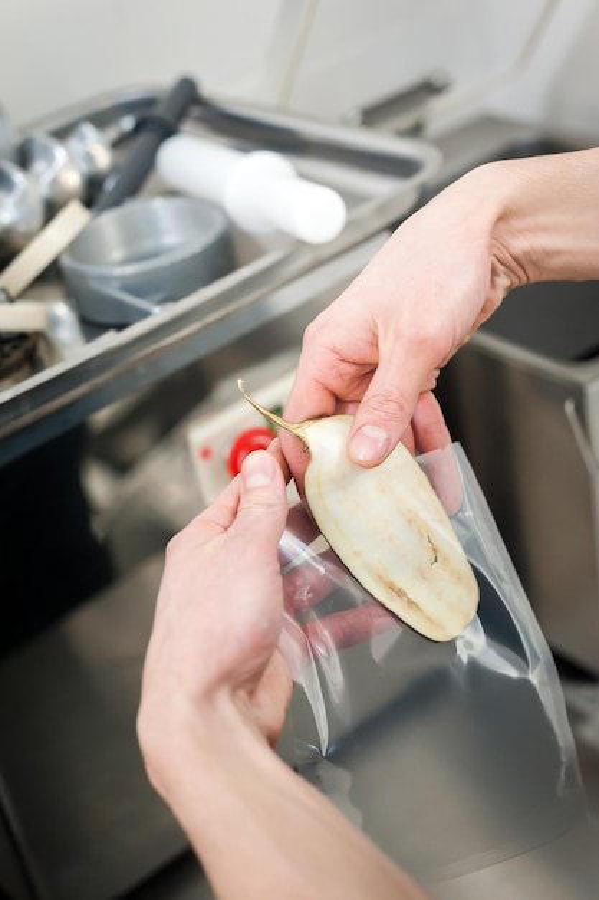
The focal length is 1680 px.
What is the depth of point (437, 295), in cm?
96.9
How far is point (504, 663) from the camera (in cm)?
97.4
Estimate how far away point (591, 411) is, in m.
1.220
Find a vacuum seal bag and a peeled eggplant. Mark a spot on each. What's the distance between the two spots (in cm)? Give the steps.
Vacuum seal bag: at (431, 703), depth ≈ 99.3 cm
Peeled eggplant: at (385, 528), depth ≈ 91.8 cm
Difference in the image plane ≈ 11.2 cm
Depth difference = 99.3 − 91.8 = 7.5 cm
Straight-line distance = √(difference in the image plane² + depth difference²) = √(11.2² + 7.5²) = 13.5 cm
